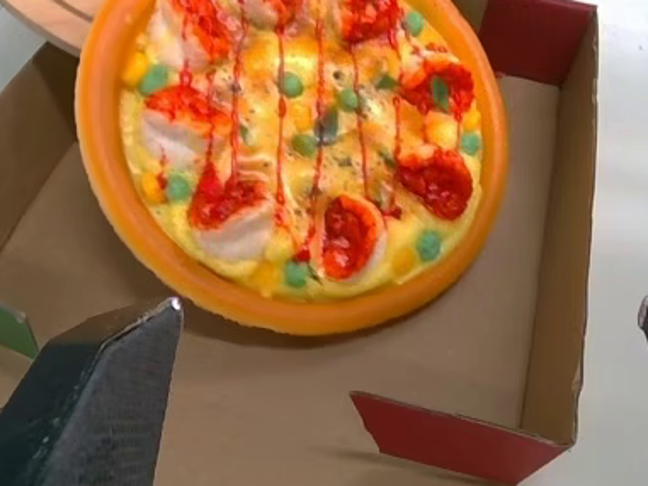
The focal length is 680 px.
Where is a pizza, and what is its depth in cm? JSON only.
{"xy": [301, 118], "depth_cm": 25.6}
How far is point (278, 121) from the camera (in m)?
0.252
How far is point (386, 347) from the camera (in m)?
0.249
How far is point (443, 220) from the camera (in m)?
0.258
